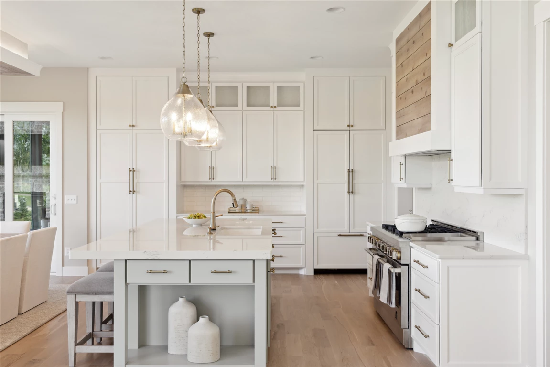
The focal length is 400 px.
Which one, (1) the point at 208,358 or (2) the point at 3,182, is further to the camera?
(2) the point at 3,182

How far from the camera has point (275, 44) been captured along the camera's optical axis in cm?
452

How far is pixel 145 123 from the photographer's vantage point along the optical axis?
5.49m

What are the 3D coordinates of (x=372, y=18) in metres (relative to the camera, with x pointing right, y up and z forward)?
(0.92, 1.56, 3.79)

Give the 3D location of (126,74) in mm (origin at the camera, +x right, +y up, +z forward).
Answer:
(-2027, 1489, 5480)

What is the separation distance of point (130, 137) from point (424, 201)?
3845mm

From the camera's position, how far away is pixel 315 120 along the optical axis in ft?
18.1

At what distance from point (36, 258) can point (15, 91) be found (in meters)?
2.68

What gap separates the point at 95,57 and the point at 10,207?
2.38 m

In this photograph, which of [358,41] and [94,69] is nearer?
[358,41]

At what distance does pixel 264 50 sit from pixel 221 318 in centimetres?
318

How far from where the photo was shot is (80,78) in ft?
17.9

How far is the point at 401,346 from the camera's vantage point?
3105 mm

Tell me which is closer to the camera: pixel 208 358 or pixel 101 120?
pixel 208 358

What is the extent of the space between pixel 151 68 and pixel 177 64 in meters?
0.41

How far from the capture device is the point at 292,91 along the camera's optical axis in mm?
5711

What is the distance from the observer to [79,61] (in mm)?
5148

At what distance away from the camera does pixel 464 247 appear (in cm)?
279

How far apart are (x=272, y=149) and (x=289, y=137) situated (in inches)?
11.4

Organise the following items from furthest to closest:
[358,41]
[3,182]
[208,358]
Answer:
1. [3,182]
2. [358,41]
3. [208,358]

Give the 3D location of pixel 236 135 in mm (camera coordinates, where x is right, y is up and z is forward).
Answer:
(-546, 678, 5672)

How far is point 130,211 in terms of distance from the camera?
18.0 ft

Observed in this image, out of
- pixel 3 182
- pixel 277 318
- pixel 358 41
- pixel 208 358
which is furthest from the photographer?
pixel 3 182
